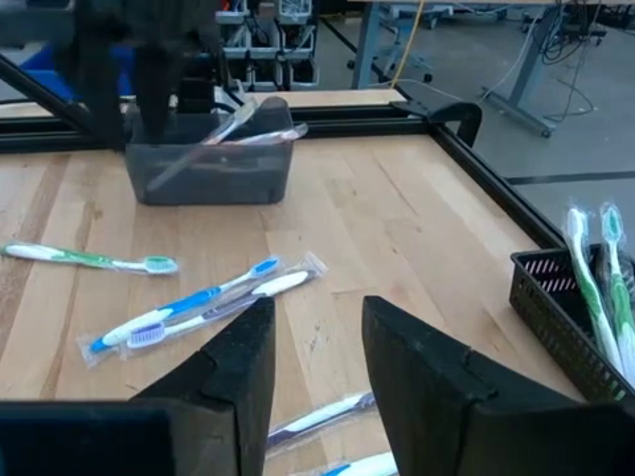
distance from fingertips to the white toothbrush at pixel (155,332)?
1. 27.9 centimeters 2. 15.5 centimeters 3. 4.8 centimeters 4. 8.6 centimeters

1.

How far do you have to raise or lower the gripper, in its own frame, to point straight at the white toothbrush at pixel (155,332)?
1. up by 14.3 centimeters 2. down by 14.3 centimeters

2.

